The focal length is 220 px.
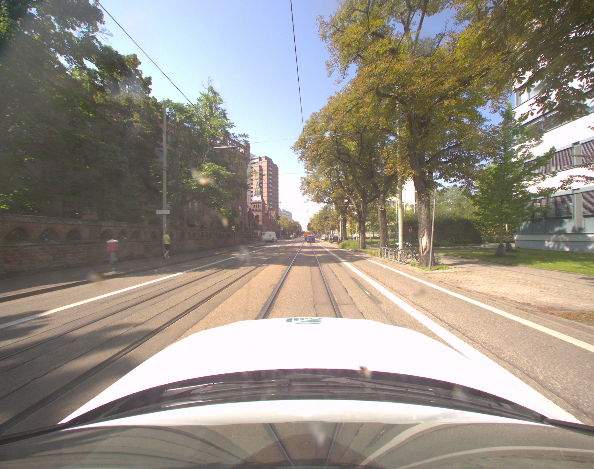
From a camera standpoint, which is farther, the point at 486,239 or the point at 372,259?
the point at 486,239

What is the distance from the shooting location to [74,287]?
7.28m

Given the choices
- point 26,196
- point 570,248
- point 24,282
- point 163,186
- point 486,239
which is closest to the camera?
point 24,282

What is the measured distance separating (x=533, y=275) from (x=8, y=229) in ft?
60.0

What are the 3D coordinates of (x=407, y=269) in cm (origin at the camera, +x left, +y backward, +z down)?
(-480, -1002, 163)

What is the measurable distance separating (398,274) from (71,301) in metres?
9.95

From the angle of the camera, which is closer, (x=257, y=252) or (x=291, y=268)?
(x=291, y=268)

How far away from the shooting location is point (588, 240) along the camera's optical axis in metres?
13.9

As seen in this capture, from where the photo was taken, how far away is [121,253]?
41.0 ft

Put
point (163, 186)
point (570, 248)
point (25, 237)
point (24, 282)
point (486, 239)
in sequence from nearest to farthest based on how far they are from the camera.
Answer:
point (24, 282)
point (25, 237)
point (570, 248)
point (163, 186)
point (486, 239)

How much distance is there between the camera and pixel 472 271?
29.1ft

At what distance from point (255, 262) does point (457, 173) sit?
1117 centimetres

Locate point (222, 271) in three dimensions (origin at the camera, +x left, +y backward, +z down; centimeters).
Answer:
(333, -937, 160)

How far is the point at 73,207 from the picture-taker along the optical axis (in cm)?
2590

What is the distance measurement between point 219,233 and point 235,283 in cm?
2085

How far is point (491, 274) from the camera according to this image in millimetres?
8014

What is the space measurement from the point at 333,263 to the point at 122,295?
8846 mm

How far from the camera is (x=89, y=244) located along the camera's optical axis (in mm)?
10621

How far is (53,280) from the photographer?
24.7 ft

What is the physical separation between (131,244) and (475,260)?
1945cm

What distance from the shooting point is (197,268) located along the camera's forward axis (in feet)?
35.5

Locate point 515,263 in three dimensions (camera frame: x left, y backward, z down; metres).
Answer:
(-9.93, -10.32, 1.38)

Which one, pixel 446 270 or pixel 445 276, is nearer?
pixel 445 276
